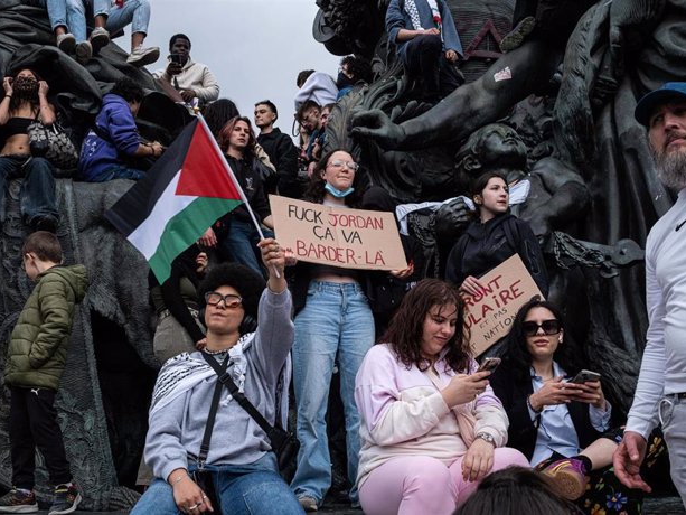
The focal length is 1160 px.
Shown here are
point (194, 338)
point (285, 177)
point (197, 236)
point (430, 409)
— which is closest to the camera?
point (430, 409)

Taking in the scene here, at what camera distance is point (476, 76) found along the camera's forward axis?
1060 centimetres

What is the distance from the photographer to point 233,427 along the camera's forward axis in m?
5.18

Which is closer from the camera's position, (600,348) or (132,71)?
(600,348)

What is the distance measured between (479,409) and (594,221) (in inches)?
133

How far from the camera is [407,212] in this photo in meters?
8.23

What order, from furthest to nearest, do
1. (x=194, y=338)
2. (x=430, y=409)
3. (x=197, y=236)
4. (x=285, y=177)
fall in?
(x=285, y=177), (x=194, y=338), (x=197, y=236), (x=430, y=409)

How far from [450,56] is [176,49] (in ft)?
10.8

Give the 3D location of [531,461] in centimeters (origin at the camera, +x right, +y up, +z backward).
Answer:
(92, -100, -570)

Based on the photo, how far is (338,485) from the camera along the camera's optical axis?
7020 millimetres

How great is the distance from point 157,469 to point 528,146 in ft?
16.3

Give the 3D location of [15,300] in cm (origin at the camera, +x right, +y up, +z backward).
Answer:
(-236, -31, -830)

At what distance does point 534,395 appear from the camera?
5572 mm

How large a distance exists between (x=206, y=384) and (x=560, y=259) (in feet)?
10.6

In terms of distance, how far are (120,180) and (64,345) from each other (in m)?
2.34

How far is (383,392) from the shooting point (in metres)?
5.15

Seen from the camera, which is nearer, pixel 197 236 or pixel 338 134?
pixel 197 236

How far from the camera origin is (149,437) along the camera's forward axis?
16.9 ft

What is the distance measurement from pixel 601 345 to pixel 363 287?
1.82 meters

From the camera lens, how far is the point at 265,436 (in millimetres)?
5195

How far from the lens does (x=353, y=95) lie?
9.90 meters

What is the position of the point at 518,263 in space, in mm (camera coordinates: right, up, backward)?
(1014, -36, -6710)
